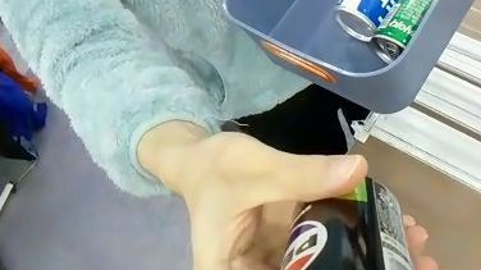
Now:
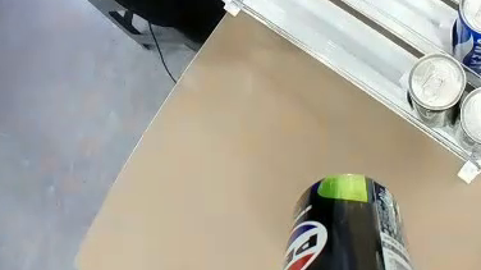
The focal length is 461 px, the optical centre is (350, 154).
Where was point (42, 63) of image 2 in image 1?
[115, 192]
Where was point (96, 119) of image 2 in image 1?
[173, 248]
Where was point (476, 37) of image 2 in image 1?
out of view
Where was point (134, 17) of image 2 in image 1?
hidden
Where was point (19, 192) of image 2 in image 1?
out of view
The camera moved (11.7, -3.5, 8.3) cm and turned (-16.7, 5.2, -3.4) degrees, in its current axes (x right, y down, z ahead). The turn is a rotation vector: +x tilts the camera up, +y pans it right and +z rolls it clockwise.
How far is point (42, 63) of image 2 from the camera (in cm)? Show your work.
Match in image 1: (115, 192)
Lens distortion: too large to triangulate
Depth by eye ≈ 166.2 cm
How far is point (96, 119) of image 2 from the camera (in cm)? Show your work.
Match in image 1: (173, 248)
Lens distortion: too large to triangulate
Depth by eye ≈ 158.6 cm
